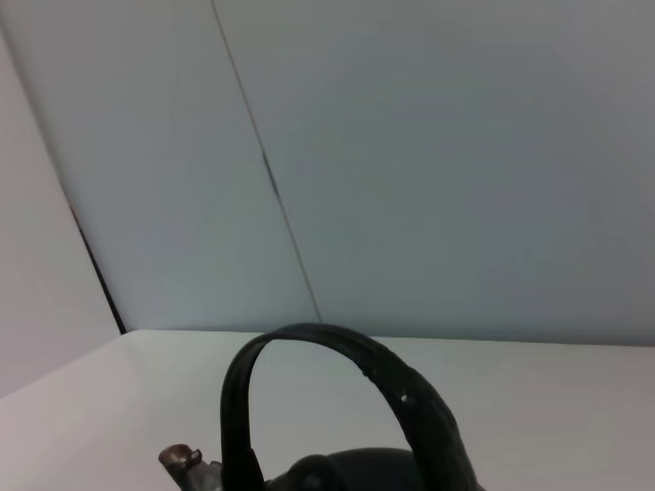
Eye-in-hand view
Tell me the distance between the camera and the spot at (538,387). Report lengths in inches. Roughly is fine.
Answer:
About 18 inches.
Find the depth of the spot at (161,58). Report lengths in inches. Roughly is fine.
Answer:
27 inches or so.
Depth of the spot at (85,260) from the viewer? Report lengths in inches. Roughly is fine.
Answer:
I'd say 36 inches.
